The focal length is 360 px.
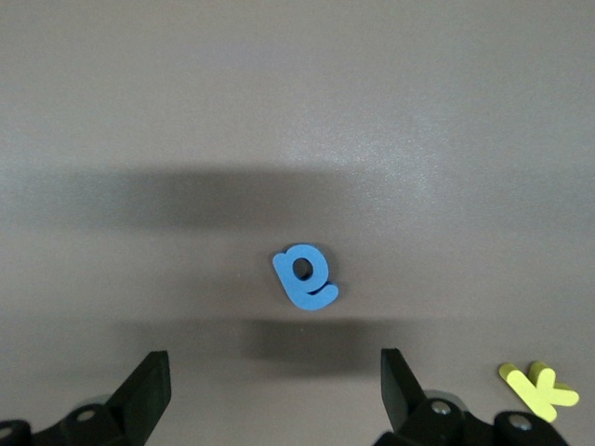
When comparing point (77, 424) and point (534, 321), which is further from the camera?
point (534, 321)

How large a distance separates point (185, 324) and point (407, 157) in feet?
0.45

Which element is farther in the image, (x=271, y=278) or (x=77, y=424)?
(x=271, y=278)

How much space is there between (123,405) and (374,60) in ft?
0.56

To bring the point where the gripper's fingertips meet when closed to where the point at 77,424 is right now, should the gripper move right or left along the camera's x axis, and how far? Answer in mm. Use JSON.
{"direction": "left", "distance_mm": 51}

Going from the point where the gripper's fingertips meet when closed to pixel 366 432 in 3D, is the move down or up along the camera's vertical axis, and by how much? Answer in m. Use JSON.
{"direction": "down", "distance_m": 0.049}

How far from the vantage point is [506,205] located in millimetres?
172

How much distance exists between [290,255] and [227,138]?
0.06 metres

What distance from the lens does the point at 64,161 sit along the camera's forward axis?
0.17 m

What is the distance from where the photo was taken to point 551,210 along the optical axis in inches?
6.78

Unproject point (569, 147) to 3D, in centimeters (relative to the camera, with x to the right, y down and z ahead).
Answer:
(12.8, -3.7, 16.9)

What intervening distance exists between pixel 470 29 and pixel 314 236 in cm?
12.0

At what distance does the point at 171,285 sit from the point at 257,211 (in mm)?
57

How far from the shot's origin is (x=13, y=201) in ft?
0.58

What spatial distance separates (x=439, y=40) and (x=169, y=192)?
0.15 m

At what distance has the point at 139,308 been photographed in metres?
0.18

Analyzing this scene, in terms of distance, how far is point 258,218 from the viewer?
0.17 meters

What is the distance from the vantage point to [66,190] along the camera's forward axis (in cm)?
17.5

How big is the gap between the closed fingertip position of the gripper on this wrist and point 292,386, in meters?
0.03

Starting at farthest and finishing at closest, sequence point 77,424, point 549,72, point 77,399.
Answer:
point 77,399
point 549,72
point 77,424

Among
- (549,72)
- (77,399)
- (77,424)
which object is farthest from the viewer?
(77,399)

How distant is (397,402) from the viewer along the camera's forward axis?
0.12 meters

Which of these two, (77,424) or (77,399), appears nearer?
(77,424)

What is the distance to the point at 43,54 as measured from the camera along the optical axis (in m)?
0.17

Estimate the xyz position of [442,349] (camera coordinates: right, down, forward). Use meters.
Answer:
(0.072, 0.063, 0.181)

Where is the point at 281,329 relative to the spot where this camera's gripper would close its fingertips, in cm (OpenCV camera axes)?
(0.2, -0.7, 1.7)

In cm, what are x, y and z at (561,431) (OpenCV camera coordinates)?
(13.5, 10.7, 18.4)
